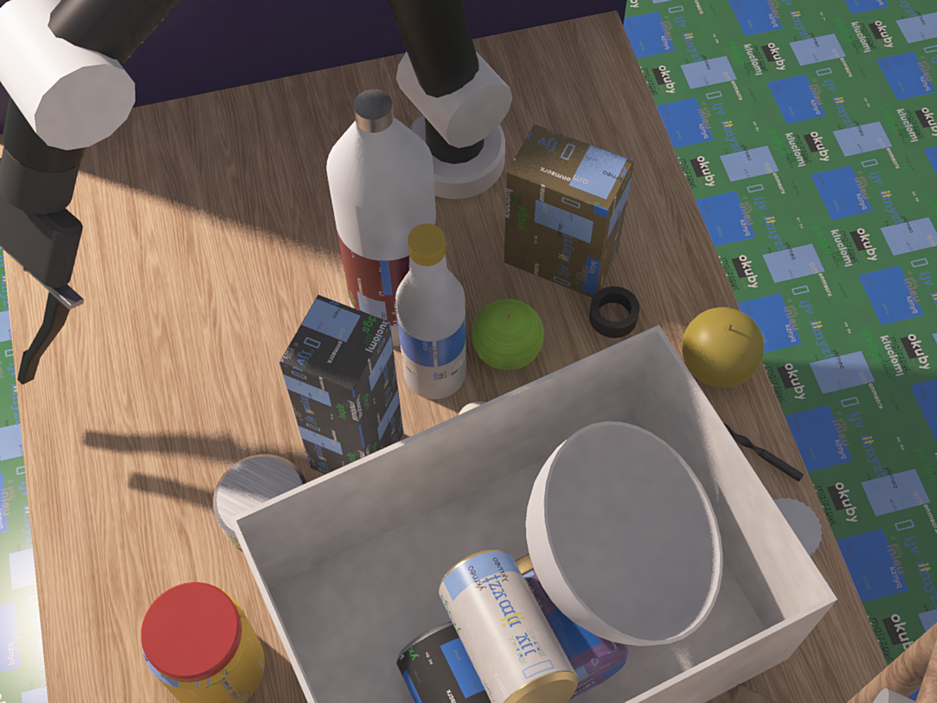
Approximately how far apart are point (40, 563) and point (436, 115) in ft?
1.795

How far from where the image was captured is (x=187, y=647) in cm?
97.9

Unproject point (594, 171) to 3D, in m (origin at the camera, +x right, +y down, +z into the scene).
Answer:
(0.113, -0.162, 1.143)

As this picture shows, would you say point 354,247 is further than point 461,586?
Yes

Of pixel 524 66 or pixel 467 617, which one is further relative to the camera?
pixel 524 66

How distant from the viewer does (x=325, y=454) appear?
1126mm

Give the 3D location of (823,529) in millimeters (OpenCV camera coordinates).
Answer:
(319, 160, 1144)

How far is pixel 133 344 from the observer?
4.063 ft

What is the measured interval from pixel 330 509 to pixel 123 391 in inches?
11.51

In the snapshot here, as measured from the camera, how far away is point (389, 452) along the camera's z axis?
1.000m

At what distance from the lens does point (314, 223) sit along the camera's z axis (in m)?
1.304

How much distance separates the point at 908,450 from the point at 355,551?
1.271 meters

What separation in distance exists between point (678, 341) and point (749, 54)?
143.2 cm

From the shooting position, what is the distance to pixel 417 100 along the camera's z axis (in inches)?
48.24

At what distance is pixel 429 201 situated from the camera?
1.068m

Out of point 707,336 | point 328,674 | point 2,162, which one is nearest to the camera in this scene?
point 2,162

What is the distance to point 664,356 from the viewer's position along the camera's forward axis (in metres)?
1.057

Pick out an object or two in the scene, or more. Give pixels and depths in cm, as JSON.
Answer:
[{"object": "bowl", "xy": [625, 536], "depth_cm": 107.1}, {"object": "bottle", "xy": [431, 318], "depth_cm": 107.9}]
